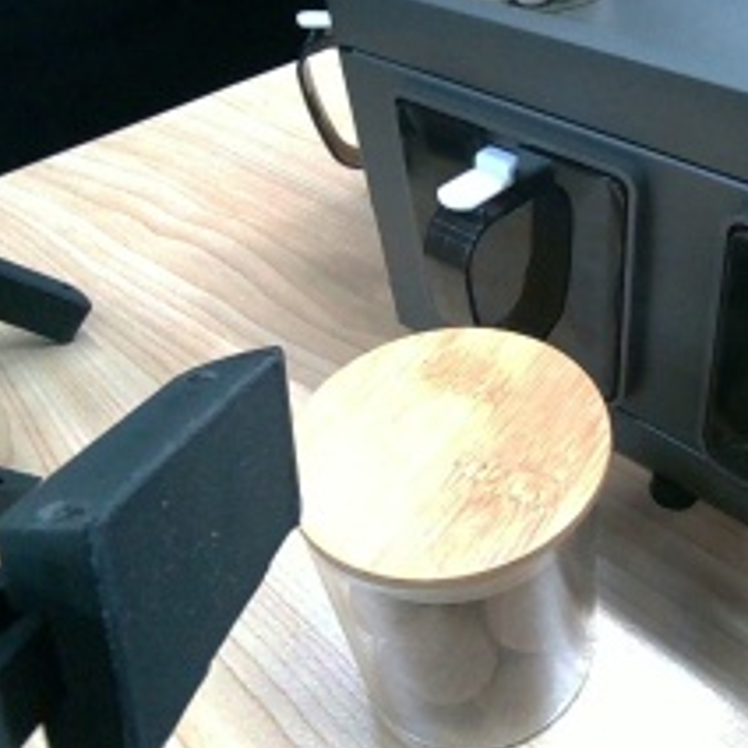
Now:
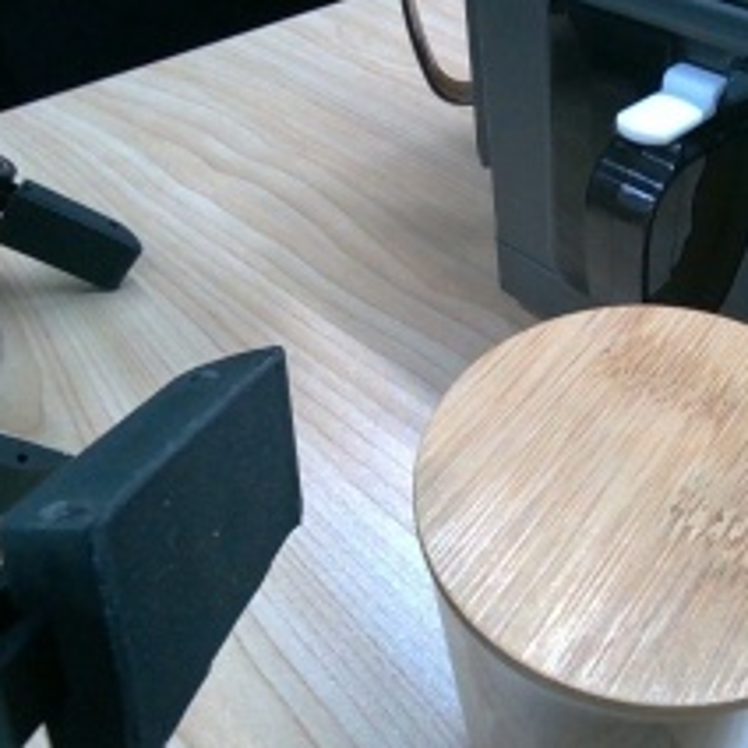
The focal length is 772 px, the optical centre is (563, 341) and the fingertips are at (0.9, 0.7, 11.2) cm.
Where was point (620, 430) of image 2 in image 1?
[428, 414]
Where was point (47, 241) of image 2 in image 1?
[8, 305]
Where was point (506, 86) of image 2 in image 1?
[377, 164]
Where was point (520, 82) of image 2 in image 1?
[386, 161]
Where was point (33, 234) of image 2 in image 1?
out of view
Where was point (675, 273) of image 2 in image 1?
[516, 301]
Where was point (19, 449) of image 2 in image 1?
out of view
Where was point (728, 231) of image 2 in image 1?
[542, 269]
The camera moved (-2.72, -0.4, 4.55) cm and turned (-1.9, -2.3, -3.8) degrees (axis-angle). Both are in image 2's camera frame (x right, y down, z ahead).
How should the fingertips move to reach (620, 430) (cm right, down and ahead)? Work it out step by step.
In image 1: (428, 414)
Lens distortion: small
With the camera's turn undone = (428, 414) rotated by (1.9, 2.3, 3.8) degrees = (456, 380)
Parallax in x = 456 - 620 = -164 px
Pixels from centre = 456 - 563 = -107 px
Depth = (focal length * move right - pixels from centre * move ahead) / parallax = (772 * (-2.72) - (-107) * 4.55) / (-164) = (-2099.84 - (-486.85)) / (-164) = -1612.99 / (-164) = 9.8 cm
Right of the camera = (x - centre x) * depth / focal length = (620 - 563) * 9.8 / 772 = 0.7 cm
Down from the camera = (y - centre y) * depth / focal length = (430 - 341) * 9.8 / 772 = 1.1 cm
From the fingertips = (right, down, depth) - fingertips = (0.7, 1.1, 9.8) - (0.9, 0.7, 11.2) = (-0.2, 0.4, -1.4) cm
Is that point where the fingertips would close? yes
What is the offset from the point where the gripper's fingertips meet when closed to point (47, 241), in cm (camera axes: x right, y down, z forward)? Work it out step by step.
In image 1: (8, 305)
Lens distortion: small, but there's too little parallax to triangulate reliably
Estimated depth ≈ 21.8 cm
Right of the camera = (x - centre x) * depth / focal length = (47 - 563) * 21.8 / 772 = -14.6 cm
Down from the camera = (y - centre y) * depth / focal length = (241 - 341) * 21.8 / 772 = -2.8 cm
From the fingertips = (right, down, depth) - fingertips = (-14.6, -2.8, 21.8) - (0.9, 0.7, 11.2) = (-15.5, -3.5, 10.6) cm
Is that point where the fingertips would close? no
